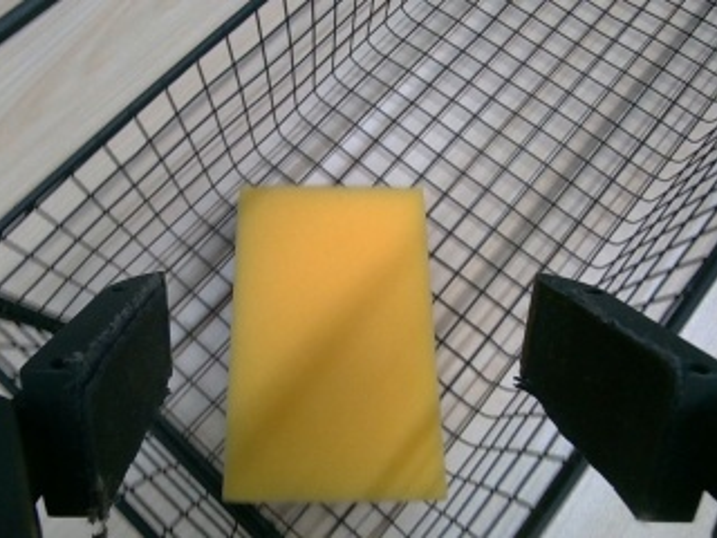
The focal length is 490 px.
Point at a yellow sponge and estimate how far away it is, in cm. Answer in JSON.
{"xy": [334, 346], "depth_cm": 16.0}
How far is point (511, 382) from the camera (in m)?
0.19
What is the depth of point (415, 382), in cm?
15.5
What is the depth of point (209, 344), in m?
0.20
